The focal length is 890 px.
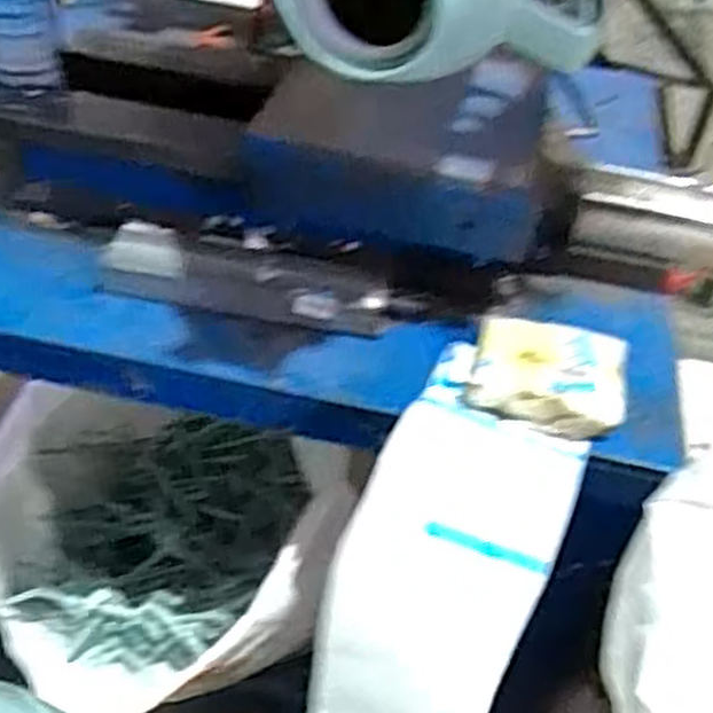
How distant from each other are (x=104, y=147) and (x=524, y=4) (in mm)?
328

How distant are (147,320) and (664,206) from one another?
1.287 feet

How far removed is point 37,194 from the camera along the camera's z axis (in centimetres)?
70.0

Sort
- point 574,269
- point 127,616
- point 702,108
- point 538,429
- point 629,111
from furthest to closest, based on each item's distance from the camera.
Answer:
point 702,108
point 629,111
point 127,616
point 574,269
point 538,429

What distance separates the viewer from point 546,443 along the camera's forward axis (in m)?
0.575

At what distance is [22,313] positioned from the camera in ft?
2.040

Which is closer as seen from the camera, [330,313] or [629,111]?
[330,313]

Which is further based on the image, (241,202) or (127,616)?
(127,616)

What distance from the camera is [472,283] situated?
0.665m

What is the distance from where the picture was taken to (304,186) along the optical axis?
2.111ft

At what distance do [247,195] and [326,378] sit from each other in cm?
16.0

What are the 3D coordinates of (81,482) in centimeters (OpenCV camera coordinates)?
(-30.2, 13.9, 98.8)

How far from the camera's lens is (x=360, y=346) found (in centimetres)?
63.5

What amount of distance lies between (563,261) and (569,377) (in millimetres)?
192

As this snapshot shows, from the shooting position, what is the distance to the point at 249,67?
2.459 ft

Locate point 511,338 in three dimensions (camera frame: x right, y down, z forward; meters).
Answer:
(0.108, -0.012, 0.613)

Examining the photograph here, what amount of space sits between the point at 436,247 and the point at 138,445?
0.525 metres

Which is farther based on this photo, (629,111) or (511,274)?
(629,111)

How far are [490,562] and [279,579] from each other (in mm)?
274

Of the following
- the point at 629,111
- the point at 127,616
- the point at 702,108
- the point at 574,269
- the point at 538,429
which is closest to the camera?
the point at 538,429

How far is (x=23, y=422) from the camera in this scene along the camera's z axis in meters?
0.785

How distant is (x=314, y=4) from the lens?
438 millimetres

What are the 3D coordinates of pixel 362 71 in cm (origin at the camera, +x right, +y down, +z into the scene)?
(0.3, -14.1, 44.7)
